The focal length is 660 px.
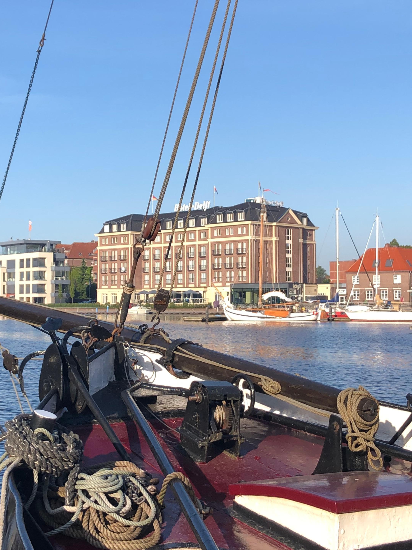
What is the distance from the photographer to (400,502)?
4154 mm

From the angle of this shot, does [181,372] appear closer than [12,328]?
Yes

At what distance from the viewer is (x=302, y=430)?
7550mm

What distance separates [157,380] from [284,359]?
105 ft

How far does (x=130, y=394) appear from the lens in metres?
7.67

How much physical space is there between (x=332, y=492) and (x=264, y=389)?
2611 millimetres

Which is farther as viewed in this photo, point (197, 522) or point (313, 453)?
point (313, 453)

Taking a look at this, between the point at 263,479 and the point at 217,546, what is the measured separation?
1.77m

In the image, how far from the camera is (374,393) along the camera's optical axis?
90.1ft

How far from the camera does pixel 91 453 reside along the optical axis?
21.0 ft

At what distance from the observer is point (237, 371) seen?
23.6 feet

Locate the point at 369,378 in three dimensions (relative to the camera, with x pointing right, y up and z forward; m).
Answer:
(7.98, -5.04, 32.59)

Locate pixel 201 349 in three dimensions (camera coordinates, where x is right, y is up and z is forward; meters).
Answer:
(-0.06, -0.90, 8.04)

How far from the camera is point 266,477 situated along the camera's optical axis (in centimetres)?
581

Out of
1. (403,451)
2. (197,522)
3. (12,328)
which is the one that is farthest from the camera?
(12,328)

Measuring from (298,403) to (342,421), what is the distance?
54.0 inches

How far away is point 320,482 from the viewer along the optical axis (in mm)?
4494

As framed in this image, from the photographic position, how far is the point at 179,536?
15.2 ft

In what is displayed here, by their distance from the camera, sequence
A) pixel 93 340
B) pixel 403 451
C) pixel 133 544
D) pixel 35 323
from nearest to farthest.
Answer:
pixel 133 544
pixel 403 451
pixel 93 340
pixel 35 323

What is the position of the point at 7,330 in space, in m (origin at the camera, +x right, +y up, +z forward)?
(-22.16, -6.26, 72.66)

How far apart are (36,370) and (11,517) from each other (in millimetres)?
25378

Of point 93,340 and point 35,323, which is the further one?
point 35,323

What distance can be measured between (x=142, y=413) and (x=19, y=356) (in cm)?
3200
